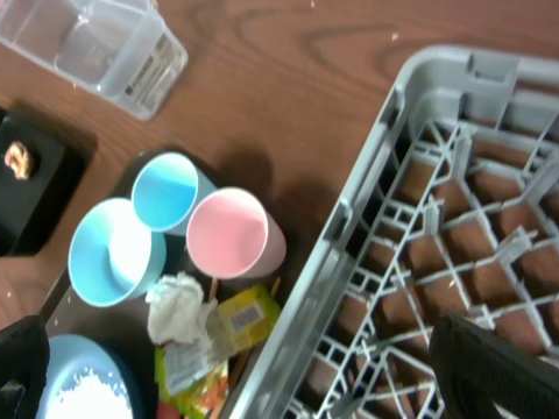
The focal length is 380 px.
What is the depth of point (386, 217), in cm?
33.5
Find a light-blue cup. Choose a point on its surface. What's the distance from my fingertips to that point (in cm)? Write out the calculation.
Where the fingertips would meet: pixel (240, 346), depth ≈ 9.5 cm
Light-blue cup: pixel (172, 186), depth ≈ 39.6 cm
Forward = object depth − fingertip depth = 39.6 − 9.5 = 30.1 cm
Right of the fingertips ≈ -7.1 cm
Down from the fingertips ≈ -5.6 cm
Straight-line distance = √(forward² + right² + down²) = √(30.1² + (-7.1)² + (-5.6)²) = 31.4 cm
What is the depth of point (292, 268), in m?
0.372
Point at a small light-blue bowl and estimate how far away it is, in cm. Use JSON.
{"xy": [79, 355], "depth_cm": 43.8}
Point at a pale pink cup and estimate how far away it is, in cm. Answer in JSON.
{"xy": [235, 234], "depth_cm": 36.4}
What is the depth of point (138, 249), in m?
0.454
